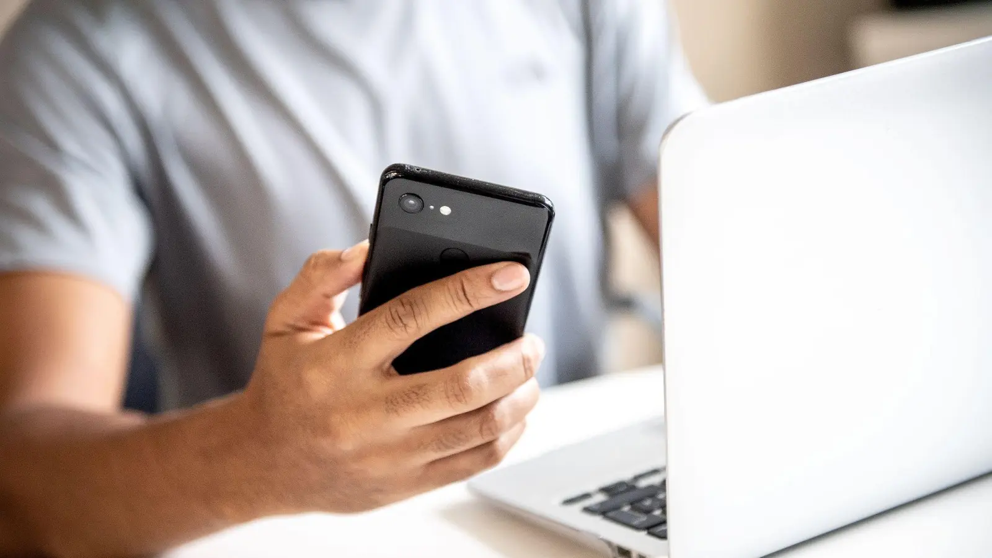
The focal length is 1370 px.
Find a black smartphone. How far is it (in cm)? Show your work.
Position in the image: (451, 246)
Edge pixels: (451, 175), (452, 363)
Apparent size = sqrt((452 - 451)^2 + (363 - 175)^2) = 188 px
True size: about 7.3 cm
Distance = focal length * true size / apparent size = 1370 * 7.3 / 188 = 53.2 cm
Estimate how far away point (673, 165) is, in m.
0.454
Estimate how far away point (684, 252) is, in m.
0.462
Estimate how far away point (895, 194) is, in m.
0.500
